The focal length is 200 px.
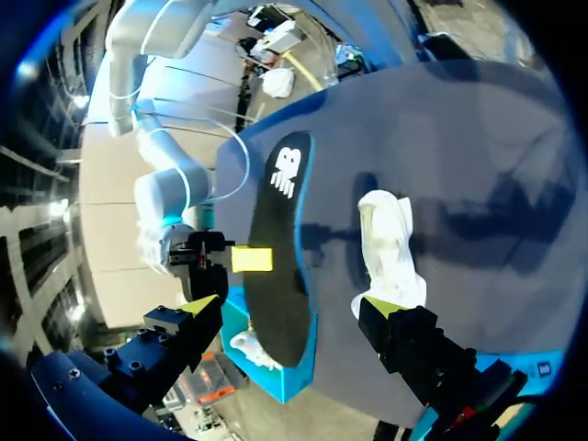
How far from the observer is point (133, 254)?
1565 mm

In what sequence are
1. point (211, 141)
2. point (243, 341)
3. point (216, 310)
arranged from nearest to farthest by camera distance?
point (216, 310) < point (243, 341) < point (211, 141)

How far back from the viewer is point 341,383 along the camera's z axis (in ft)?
1.412

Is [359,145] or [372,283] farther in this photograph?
[359,145]

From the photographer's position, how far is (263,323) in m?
0.192

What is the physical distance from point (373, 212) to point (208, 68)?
2.657 m

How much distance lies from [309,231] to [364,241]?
0.702 ft

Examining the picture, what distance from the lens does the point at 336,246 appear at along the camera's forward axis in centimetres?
45.8

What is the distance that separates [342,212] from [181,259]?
14.06 inches

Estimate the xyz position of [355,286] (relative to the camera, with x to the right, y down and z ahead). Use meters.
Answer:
(0.149, 0.142, 0.422)

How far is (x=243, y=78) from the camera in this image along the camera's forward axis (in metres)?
2.061

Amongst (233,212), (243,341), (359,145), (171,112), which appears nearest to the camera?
(359,145)

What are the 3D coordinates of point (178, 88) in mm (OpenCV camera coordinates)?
(-1272, -1541, 1503)

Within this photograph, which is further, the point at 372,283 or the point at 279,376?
the point at 279,376

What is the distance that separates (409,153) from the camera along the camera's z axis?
323mm

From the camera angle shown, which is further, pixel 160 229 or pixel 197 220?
pixel 197 220

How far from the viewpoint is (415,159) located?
0.314m

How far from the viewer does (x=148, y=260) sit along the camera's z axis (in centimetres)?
28.8

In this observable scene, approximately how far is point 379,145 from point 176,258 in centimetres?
42.4

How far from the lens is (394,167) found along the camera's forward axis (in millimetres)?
349

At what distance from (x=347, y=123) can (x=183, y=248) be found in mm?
440

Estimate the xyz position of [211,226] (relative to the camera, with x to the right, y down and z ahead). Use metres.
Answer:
(-0.755, 0.011, 1.733)

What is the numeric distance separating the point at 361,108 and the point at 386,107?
0.214 ft
